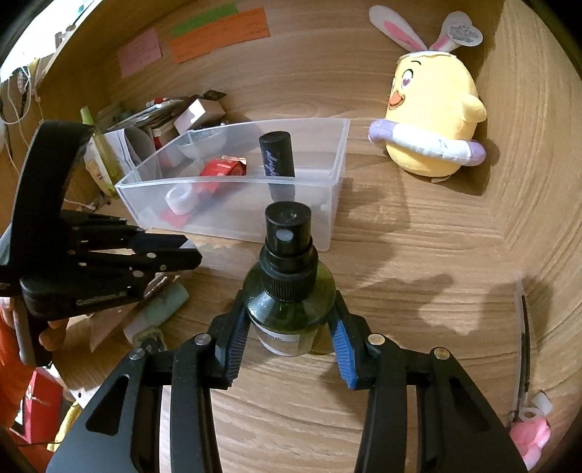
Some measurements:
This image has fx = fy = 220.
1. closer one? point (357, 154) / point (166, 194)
Point (166, 194)
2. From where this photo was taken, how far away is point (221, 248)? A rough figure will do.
0.22 m
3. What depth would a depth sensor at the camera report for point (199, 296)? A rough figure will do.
0.18 m
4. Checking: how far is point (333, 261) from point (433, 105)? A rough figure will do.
0.20 m
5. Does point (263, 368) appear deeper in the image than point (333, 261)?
Nope
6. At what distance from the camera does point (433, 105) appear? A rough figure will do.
0.17 m
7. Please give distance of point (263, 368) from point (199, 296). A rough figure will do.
0.09 m
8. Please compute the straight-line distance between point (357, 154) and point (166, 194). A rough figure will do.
0.28 m
